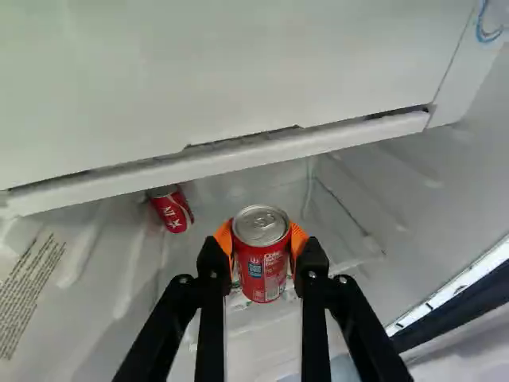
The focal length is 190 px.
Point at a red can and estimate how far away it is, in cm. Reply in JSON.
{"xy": [260, 227], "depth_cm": 15.9}
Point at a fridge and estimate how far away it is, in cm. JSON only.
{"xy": [324, 107], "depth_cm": 13.1}
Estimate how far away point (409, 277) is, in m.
0.30
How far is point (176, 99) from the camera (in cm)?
10.0
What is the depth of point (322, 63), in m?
0.11
